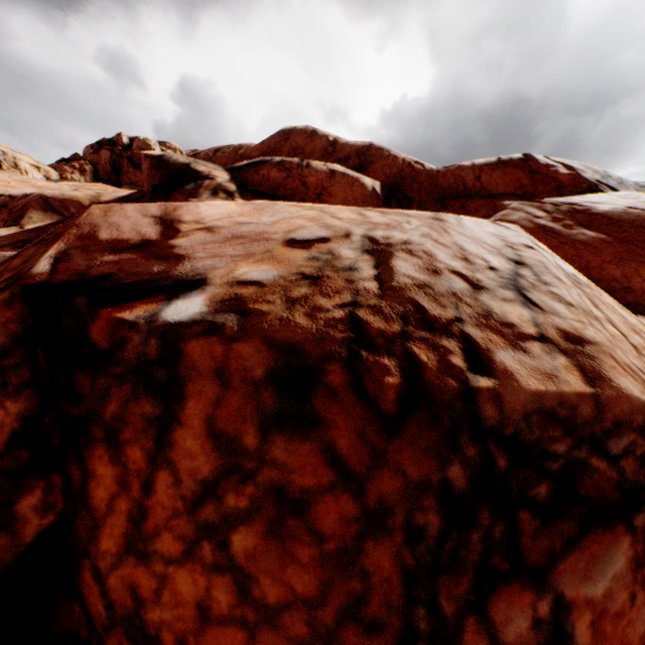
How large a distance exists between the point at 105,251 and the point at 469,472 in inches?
164

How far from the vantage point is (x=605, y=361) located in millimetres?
3105

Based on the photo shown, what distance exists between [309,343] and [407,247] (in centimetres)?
218

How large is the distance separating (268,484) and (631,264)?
12794 mm

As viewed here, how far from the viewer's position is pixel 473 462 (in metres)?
2.31

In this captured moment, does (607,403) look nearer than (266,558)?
No

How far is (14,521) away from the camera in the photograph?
9.45 ft

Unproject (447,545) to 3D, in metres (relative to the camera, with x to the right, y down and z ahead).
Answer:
(0.83, 1.48, 2.14)

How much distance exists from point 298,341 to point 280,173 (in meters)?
13.5

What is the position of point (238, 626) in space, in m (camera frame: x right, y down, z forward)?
(-0.59, 2.13, 2.26)

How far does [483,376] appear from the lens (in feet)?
8.26

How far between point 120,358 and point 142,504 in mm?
1213

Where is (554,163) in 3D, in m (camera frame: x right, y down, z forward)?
(10.78, -7.36, 14.96)

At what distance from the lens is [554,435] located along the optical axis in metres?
2.54

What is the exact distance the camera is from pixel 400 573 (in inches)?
82.4

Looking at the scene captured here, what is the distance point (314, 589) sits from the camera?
6.81 feet

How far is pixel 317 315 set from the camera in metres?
2.72

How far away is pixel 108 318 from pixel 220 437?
1.40 m

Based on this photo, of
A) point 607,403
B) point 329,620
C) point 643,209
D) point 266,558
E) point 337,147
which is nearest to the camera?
point 329,620

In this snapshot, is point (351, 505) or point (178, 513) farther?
point (178, 513)

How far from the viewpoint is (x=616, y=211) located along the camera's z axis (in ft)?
38.0

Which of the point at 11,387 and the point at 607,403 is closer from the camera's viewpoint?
the point at 607,403

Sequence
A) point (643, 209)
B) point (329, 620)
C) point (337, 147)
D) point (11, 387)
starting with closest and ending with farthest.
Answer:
point (329, 620), point (11, 387), point (643, 209), point (337, 147)
